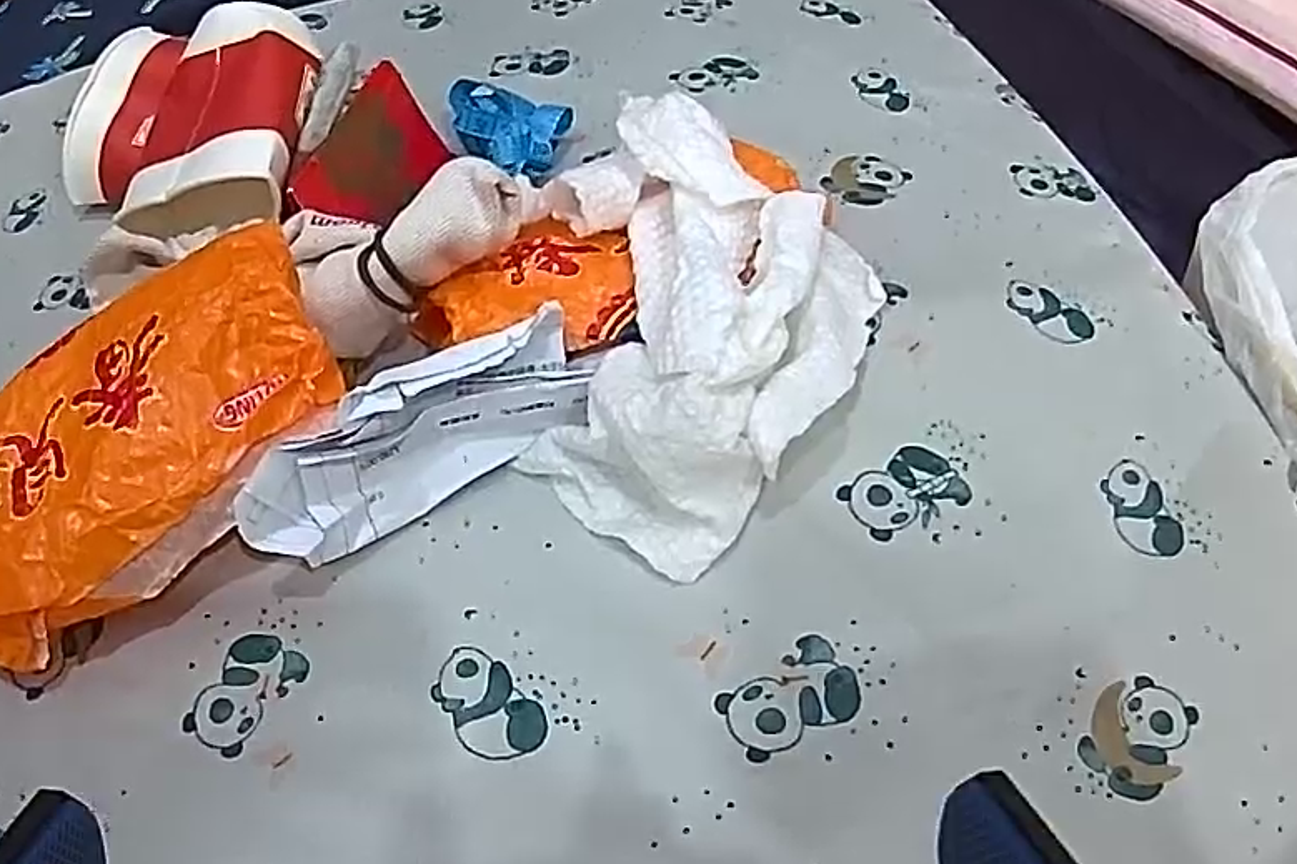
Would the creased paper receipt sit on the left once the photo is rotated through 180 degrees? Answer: No
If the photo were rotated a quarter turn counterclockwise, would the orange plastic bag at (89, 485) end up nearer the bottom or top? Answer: Bottom
